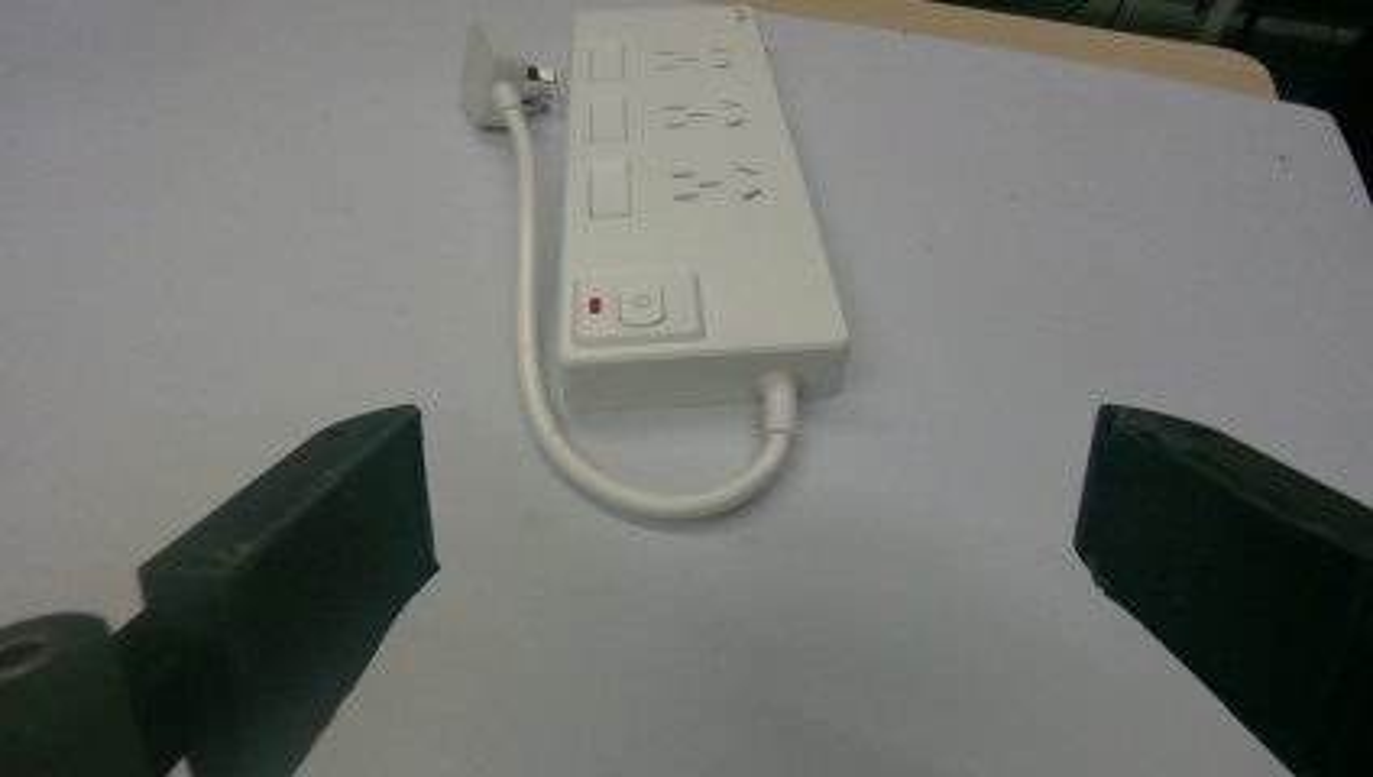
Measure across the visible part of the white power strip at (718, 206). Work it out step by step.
Physical size ≈ 8.3 cm
Endpoints: (565, 213), (807, 202)
Size in the image = √((807 - 565)² + (213 - 202)²) = 242 px
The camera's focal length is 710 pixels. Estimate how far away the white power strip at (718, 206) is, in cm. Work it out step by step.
Distance from the camera = focal length × physical size / size in the image = 710 × 8.3 / 242 = 24.4 cm
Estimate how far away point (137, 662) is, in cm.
5.5
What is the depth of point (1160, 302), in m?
0.247
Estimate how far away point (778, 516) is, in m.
0.197
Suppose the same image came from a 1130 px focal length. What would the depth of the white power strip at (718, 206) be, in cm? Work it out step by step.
Distance from the camera = focal length × physical size / size in the image = 1130 × 8.3 / 242 = 38.8 cm
